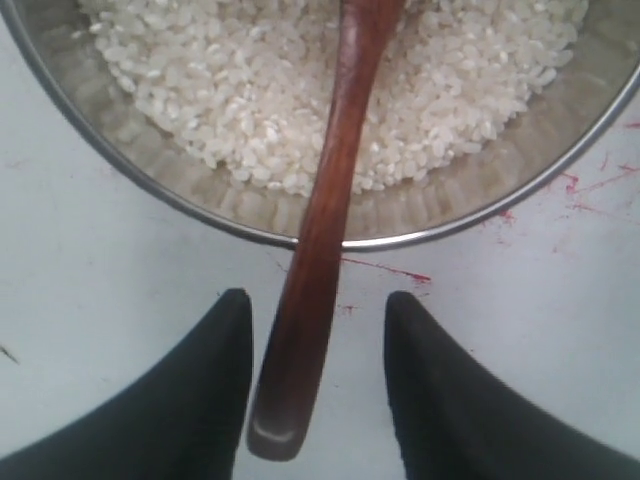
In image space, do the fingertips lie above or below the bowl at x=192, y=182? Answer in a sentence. The fingertips appear below the bowl at x=192, y=182 in the frame.
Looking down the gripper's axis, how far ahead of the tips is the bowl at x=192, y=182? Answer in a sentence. The axial distance from the jaws to the bowl at x=192, y=182 is 2.3 centimeters.
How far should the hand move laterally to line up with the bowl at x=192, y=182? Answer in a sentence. The lateral move that lines the hand up with the bowl at x=192, y=182 is 3.2 centimeters to the left.
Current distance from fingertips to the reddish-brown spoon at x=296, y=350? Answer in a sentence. The gap between the jaw tips and the reddish-brown spoon at x=296, y=350 is about 1.1 centimeters.
